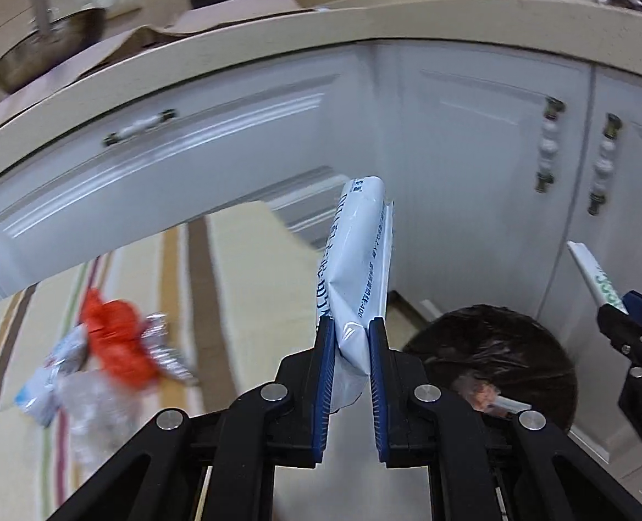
The camera sees the spot at (87, 186) at a depth of 42.5 cm.
The picture puts the black bag seen at (494, 357) at a depth of 48.3 cm.
From the lens, the spot at (200, 405) is about 19.7 cm away.
The orange wrapper seen at (115, 335) and the beige counter seen at (407, 21) differ in depth, and the closer of them is the orange wrapper.
Between the spot at (596, 257) and the foil wrapper seen at (167, 348), the one that comes first in depth is the foil wrapper seen at (167, 348).
Along the optical axis, the spot at (475, 262) is offset behind the spot at (159, 252) by 19.4 cm.
